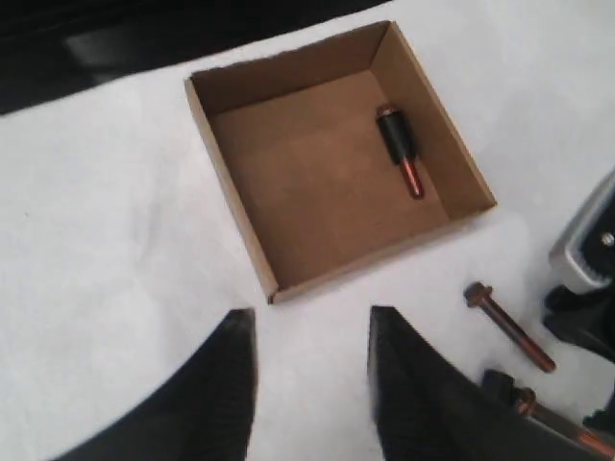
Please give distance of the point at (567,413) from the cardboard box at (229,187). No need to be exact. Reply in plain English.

Taking depth into account, the point at (567,413) and the cardboard box at (229,187) are 10 in apart.

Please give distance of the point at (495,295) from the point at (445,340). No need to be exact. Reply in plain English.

Taking depth into account, the point at (495,295) and the point at (445,340) are 2 in apart.

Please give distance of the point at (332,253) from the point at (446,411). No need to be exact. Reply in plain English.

Taking depth into account, the point at (332,253) and the point at (446,411) are 10 in apart.

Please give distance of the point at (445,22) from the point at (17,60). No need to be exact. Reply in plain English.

Taking depth into account, the point at (445,22) and the point at (17,60) are 13 in apart.

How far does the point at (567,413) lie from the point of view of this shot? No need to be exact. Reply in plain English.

Looking through the camera, the point at (567,413) is about 12 in away.

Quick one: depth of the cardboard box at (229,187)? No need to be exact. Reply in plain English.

Along the camera's viewing axis, the cardboard box at (229,187) is 11 in out.

